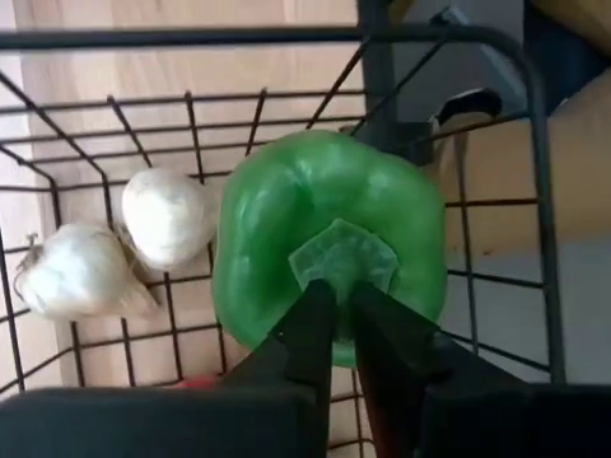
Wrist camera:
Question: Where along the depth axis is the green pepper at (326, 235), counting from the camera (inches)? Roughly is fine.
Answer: 4 in

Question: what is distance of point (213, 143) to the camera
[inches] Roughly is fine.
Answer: 9 in

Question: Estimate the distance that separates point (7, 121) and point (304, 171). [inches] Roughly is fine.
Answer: 7 in

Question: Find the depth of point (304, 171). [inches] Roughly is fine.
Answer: 5 in

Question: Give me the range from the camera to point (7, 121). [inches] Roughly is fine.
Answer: 8 in

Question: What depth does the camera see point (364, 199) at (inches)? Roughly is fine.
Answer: 5 in

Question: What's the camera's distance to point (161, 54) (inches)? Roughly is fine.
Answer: 9 in

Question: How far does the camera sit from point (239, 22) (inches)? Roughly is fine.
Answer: 9 in

